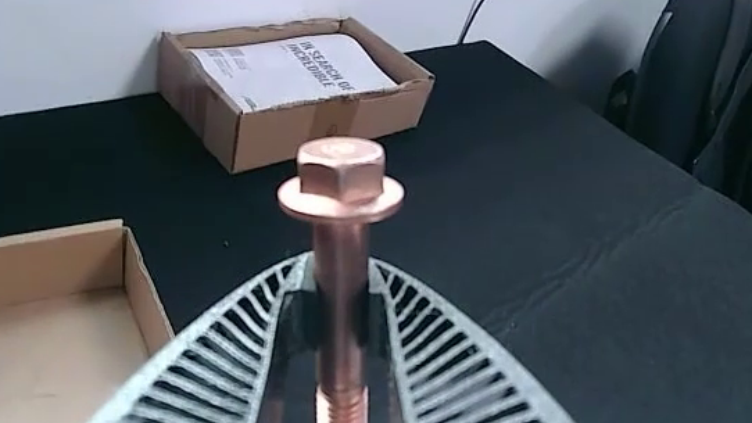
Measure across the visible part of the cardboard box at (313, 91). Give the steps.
Real span ~ 20.6 cm
Edge pixels: (173, 105), (434, 80)
Apparent span = sqrt((434 - 173)**2 + (105 - 80)**2) = 262 px
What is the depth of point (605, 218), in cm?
55.0
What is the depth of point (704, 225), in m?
0.597
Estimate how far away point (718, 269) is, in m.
0.542
